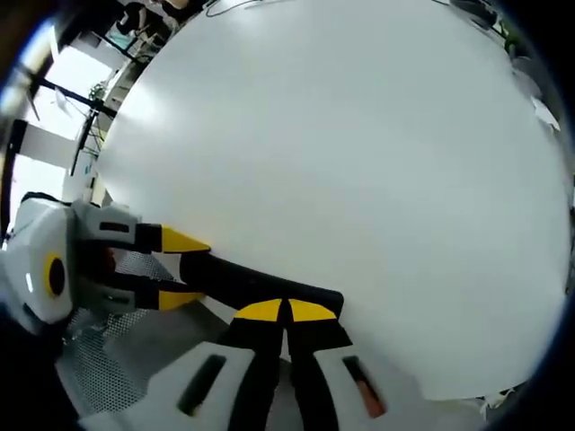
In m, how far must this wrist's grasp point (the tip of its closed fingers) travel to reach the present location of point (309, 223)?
0.053

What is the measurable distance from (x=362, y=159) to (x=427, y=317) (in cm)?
14.0

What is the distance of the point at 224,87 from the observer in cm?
20.2

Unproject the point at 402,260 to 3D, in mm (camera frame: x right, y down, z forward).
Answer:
(85, 33, 118)

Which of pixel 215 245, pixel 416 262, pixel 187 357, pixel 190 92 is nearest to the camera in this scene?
pixel 187 357

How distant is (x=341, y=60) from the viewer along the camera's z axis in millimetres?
153

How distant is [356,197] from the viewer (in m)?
0.135

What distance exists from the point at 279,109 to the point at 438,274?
204 millimetres

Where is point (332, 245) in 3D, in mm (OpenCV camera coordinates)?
(35, 21, 136)

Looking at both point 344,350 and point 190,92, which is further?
point 190,92

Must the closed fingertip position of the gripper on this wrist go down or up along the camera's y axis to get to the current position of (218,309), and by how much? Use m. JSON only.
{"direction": "down", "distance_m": 0.033}

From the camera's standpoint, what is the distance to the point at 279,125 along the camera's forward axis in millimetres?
164

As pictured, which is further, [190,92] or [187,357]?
[190,92]

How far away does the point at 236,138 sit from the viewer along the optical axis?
0.179 meters

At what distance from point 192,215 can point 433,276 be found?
0.230m

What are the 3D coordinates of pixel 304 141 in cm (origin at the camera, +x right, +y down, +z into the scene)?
(1.6, -6.5, 15.4)

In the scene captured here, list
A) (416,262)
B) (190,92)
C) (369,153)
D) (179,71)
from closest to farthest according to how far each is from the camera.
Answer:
1. (416,262)
2. (369,153)
3. (190,92)
4. (179,71)

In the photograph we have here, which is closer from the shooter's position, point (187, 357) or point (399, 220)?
point (187, 357)

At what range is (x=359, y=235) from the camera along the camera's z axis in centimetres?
13.1

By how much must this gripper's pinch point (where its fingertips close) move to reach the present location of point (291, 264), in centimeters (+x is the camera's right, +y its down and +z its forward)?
(-0.7, -1.8, 1.6)

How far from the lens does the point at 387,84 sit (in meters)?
0.134

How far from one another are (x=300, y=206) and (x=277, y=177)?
0.033 meters

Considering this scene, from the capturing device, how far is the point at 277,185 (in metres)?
0.157

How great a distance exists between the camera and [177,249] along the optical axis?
5.39 inches

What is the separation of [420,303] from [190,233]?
0.729 feet

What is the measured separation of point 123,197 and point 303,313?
0.367m

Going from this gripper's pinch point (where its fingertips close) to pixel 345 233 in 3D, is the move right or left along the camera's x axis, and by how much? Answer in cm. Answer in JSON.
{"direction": "right", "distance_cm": 3.2}
